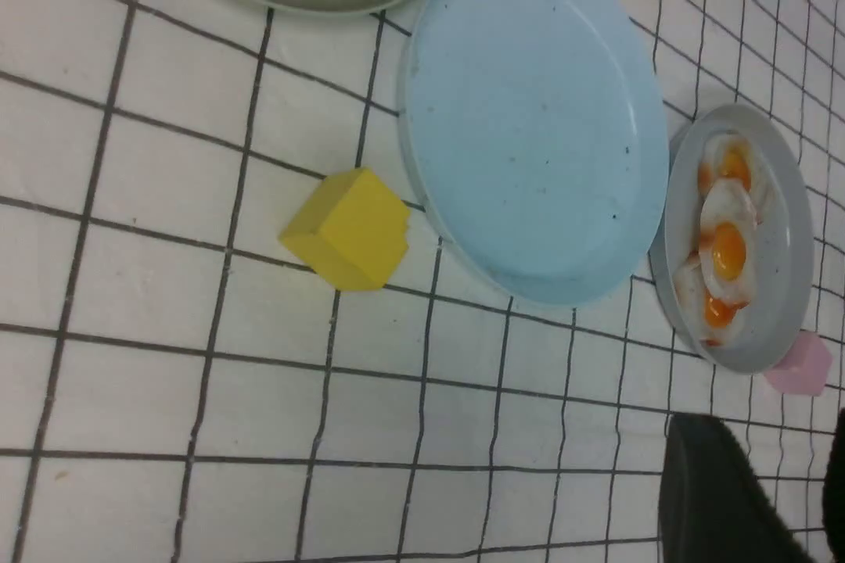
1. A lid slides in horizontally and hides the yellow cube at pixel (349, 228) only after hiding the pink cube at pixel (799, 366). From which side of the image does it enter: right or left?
Right.
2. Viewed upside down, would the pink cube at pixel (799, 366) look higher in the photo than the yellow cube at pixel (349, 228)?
Yes.
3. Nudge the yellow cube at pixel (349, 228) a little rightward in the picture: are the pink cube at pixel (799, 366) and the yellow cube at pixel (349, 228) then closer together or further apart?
Closer together.
